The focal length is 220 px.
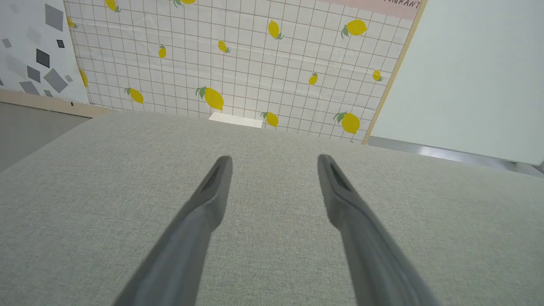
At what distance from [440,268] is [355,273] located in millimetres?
226

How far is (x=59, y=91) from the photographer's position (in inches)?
36.65

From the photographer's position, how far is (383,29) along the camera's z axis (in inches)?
29.41

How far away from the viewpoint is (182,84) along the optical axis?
888 mm

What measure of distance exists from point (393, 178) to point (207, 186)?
1.113ft

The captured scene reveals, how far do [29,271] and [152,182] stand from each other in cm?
13.0

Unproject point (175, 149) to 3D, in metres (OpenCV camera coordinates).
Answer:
(-0.147, -0.006, 0.328)

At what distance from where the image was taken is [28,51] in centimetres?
82.8

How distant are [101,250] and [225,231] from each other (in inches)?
4.35

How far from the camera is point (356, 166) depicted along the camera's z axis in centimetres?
36.3

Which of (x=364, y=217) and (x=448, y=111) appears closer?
(x=364, y=217)

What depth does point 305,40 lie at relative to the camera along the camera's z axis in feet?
2.56

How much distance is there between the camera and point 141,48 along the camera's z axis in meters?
0.81

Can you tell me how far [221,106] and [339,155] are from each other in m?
0.67

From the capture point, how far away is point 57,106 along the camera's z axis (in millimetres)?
979

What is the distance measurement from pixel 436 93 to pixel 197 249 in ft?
4.24

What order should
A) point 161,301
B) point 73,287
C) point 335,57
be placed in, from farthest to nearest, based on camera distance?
point 335,57
point 73,287
point 161,301

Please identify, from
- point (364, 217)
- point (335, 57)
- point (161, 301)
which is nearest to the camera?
point (161, 301)

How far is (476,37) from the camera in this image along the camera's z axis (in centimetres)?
88.6

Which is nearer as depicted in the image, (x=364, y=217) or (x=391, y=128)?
(x=364, y=217)

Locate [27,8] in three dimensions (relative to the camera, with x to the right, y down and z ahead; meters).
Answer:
(-0.947, -0.559, 0.733)

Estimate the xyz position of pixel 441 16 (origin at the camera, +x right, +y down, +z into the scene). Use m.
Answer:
(0.685, -0.553, 0.850)

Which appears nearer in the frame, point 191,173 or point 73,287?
point 73,287
